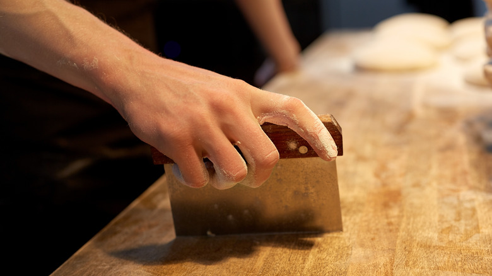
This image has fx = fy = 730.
Compute the depth of the wooden handle in camera coordinates. Give it in centimeters. Roughly is fine. Just the number.
=> 62
How long is the wooden handle, as best you can tell in centimeters? Roughly is fine. Just the number.
=> 16
Compute the real length of the bench scraper. Give it in centimeters. Roughly is fine. Just the number.
=> 15
From the camera, how far is the bench scraper in centimeters? Roughly is fine. Just the number.
=> 67
